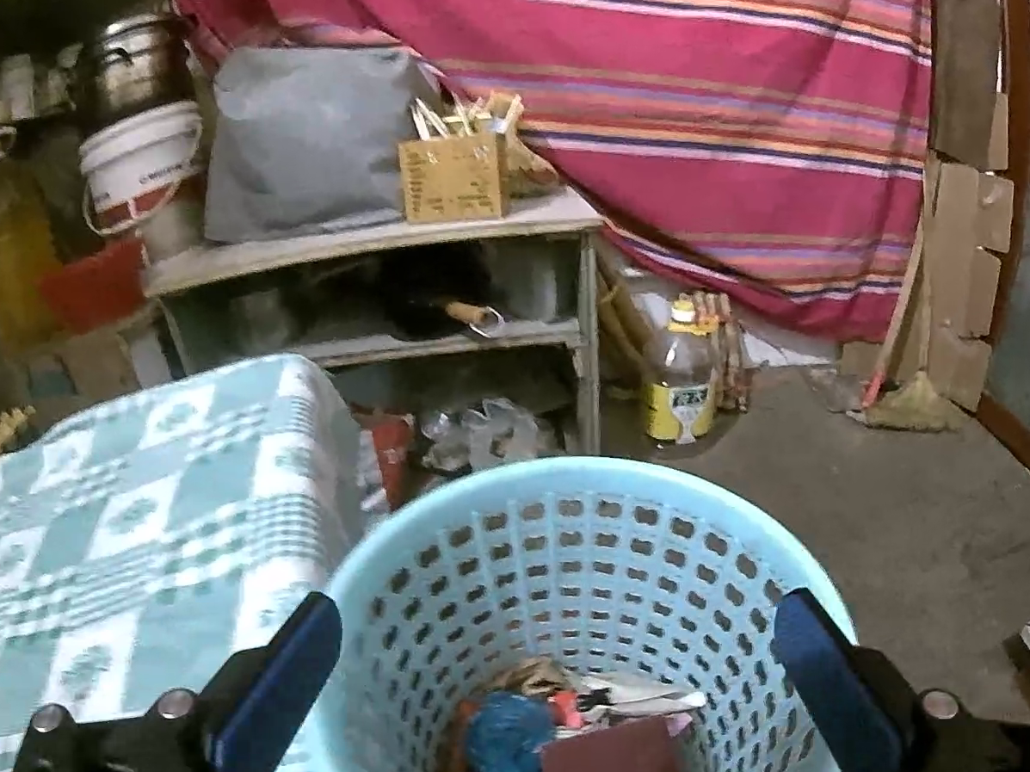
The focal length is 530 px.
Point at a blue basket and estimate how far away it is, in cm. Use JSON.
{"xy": [594, 565], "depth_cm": 34.1}
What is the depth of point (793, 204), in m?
1.061
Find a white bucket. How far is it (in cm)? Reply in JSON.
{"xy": [144, 177], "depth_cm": 70.8}
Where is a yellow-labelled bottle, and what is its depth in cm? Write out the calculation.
Location: (684, 375)
Edges: (681, 297), (681, 447)
Size in the image = 447 - 297 = 150 px
Real size: about 31.6 cm
Distance = focal length * real size / size in the image = 530 * 31.6 / 150 = 111.7 cm
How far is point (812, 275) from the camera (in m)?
1.175
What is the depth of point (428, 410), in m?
1.036
